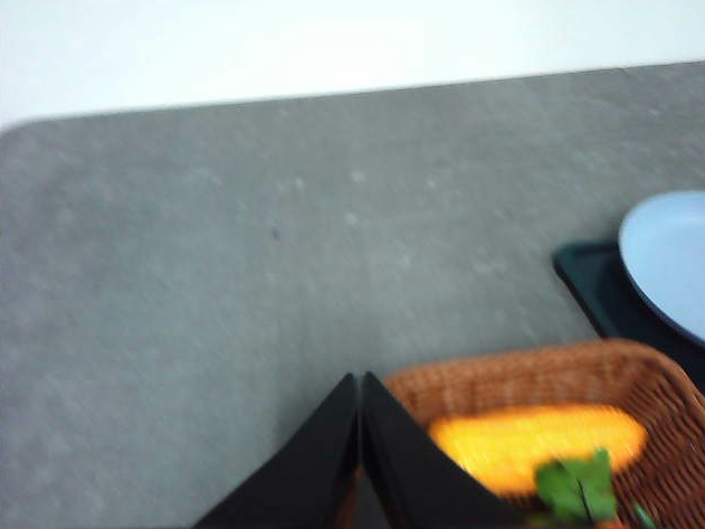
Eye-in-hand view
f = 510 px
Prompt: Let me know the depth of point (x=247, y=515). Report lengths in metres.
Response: 0.071 metres

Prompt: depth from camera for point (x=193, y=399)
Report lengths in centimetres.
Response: 38.0 centimetres

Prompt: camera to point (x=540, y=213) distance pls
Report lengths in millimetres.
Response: 523 millimetres

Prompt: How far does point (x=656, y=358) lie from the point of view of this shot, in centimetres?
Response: 31.7 centimetres

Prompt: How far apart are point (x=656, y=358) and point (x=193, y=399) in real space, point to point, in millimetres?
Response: 318 millimetres

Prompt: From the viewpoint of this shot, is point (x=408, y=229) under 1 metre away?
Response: Yes

